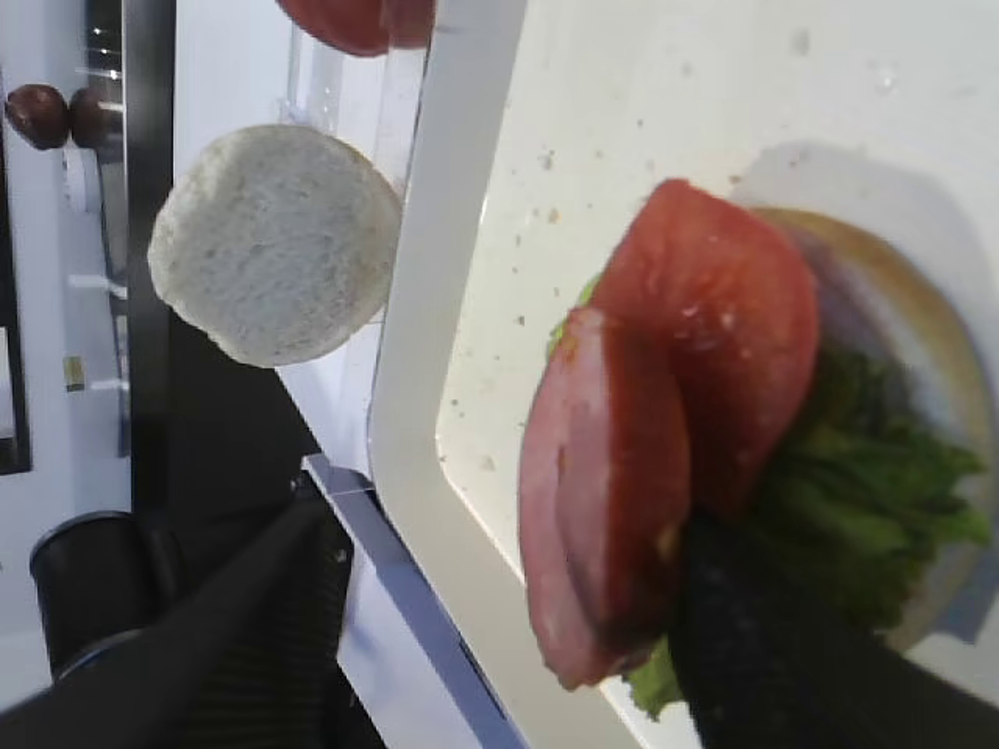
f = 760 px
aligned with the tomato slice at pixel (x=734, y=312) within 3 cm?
No.
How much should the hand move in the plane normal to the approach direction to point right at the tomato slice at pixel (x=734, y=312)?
Right by 3.9 cm; up by 3.4 cm.
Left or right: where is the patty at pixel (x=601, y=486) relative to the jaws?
Right.
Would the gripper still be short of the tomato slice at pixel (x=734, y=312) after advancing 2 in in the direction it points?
No.
